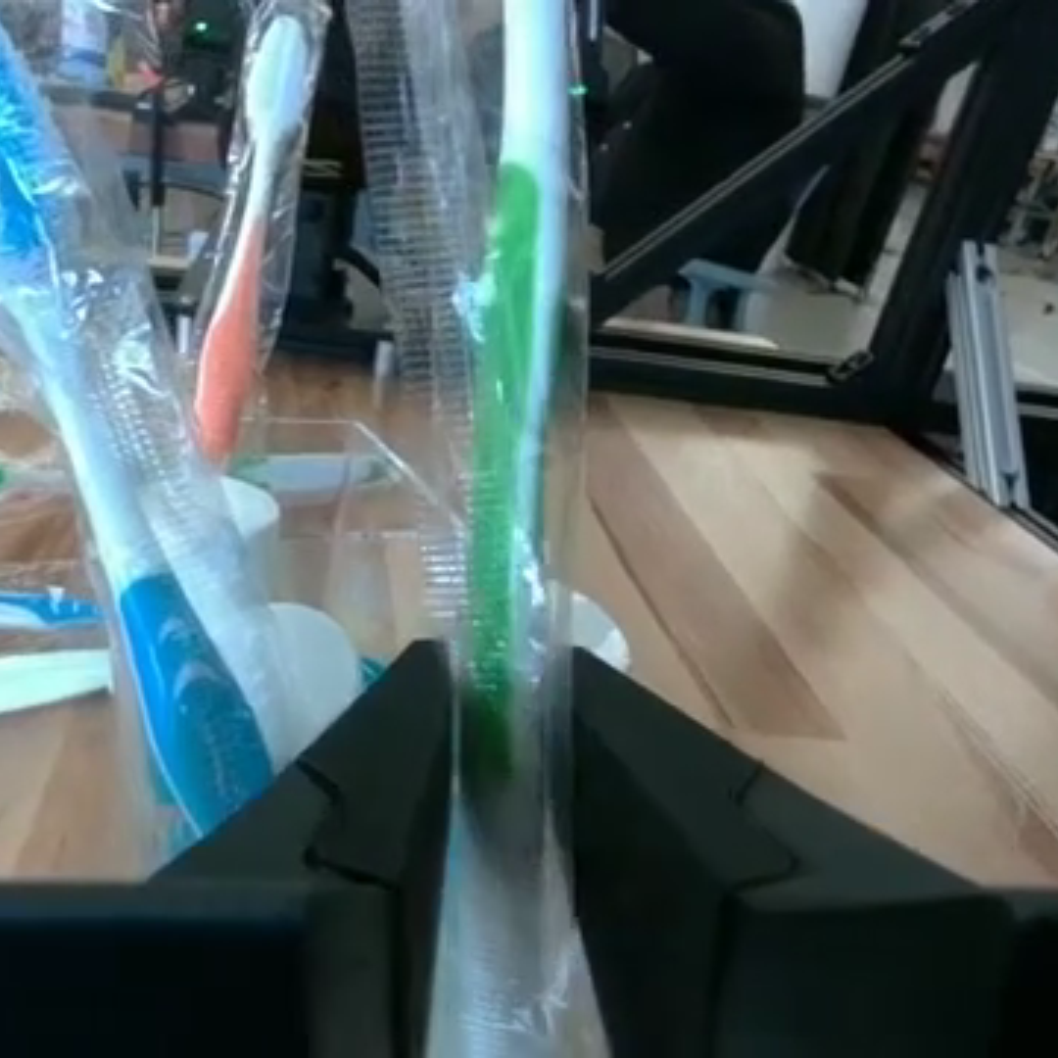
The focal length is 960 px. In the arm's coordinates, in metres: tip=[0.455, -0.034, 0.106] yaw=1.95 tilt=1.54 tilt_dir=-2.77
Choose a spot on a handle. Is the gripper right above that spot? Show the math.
Handle: pixel (498, 636)
Going straight down, the gripper lands at: (497, 701)
Gap right in the picture: about -0.004 m
Gap up in the picture: about -0.010 m (measured parallel to the ground, though from here the point appears above the landing spot)
Picture right, in the arm's axes = (cos(yaw), sin(yaw)) = (cos(1.95), sin(1.95)) = (-0.370, 0.929)
Picture up, in the arm's axes = (-sin(yaw), cos(yaw)) = (-0.929, -0.370)
Move = gap right * picture right + gap up * picture up = -0.004 * (-0.370, 0.929) + (-0.010) * (-0.929, -0.370) = (0.011, 0.000) m
New position = tip + move = (0.455, -0.034) + (0.011, 0.000) = (0.466, -0.034) m
Length of the move = sqrt(0.011^2 + 0.000^2) = 0.011 m
Lined up (within 0.02 m)? 0.011 < 0.02, so yes
